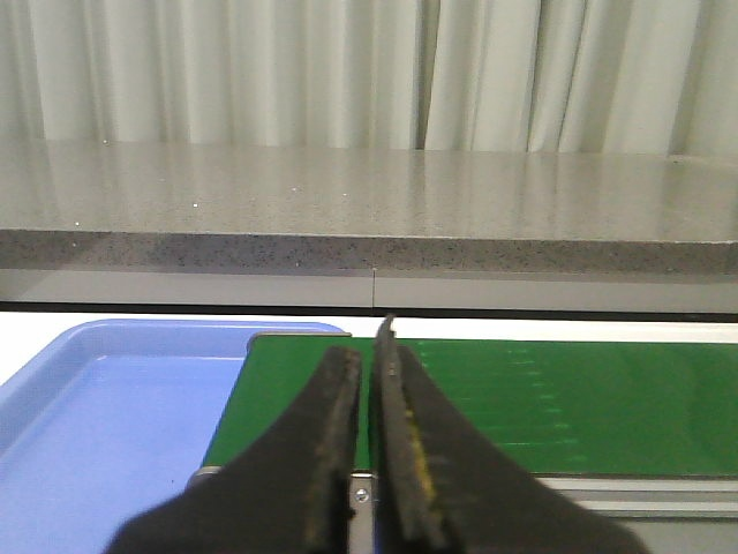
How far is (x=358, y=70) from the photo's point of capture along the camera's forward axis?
3.348 feet

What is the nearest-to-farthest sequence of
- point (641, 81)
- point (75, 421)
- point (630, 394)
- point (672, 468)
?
point (672, 468)
point (630, 394)
point (75, 421)
point (641, 81)

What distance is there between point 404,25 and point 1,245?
0.710 m

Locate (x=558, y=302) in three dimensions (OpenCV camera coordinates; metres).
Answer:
(0.205, 0.054, 0.620)

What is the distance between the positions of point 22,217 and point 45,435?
0.301m

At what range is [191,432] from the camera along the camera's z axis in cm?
43.2

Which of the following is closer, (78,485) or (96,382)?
(78,485)

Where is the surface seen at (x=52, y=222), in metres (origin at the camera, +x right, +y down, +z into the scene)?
(-0.339, -0.034, 0.613)

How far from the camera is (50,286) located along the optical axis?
62.3 centimetres

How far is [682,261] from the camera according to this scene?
1.939 feet

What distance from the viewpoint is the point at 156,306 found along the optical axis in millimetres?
632

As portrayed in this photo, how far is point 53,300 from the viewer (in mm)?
631

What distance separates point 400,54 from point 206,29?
0.344 metres

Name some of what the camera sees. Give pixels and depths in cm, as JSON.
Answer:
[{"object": "blue tray", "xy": [104, 405], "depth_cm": 46.1}]

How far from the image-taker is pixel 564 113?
102.3 centimetres

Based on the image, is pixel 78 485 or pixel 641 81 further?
pixel 641 81

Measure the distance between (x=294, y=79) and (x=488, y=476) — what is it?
103.7 cm

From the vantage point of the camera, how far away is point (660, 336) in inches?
22.67
